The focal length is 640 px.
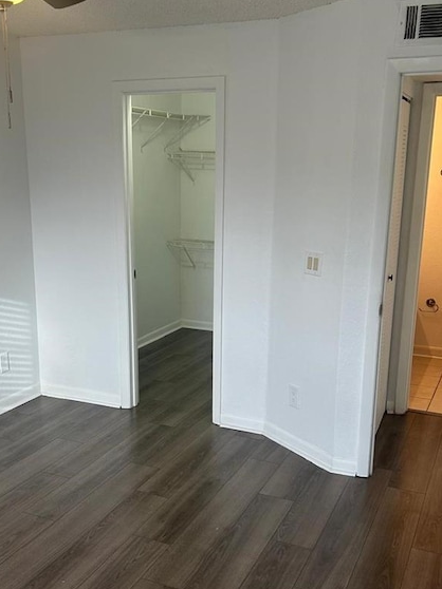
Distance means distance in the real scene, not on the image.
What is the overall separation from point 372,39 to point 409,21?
175 millimetres

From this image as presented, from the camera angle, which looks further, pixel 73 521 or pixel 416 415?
pixel 416 415

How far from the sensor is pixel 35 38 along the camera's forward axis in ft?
13.9

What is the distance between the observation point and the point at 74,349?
15.0 feet

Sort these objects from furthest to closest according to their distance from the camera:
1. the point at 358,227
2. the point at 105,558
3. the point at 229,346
the point at 229,346, the point at 358,227, the point at 105,558

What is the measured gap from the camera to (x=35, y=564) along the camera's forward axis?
264cm

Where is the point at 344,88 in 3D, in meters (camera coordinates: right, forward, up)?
(0.61, 3.27, 1.02)

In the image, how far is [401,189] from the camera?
3.95 meters

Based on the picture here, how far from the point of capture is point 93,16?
141 inches

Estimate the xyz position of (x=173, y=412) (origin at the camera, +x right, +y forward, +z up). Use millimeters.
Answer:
(-331, 4417, -829)

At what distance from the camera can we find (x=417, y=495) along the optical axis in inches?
131

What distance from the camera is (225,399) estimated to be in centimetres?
415

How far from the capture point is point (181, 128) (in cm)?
634

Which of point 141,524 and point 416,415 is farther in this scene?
point 416,415

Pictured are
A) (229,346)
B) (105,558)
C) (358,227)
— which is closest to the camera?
(105,558)

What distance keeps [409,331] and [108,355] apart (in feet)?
6.87

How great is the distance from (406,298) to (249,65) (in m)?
1.85

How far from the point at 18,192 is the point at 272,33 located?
6.43 ft

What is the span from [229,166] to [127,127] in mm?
799

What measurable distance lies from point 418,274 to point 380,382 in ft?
2.99

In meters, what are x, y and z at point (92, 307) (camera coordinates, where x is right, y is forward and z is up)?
(-0.90, 4.43, -0.09)

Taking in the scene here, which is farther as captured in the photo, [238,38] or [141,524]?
[238,38]

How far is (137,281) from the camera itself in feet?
19.6
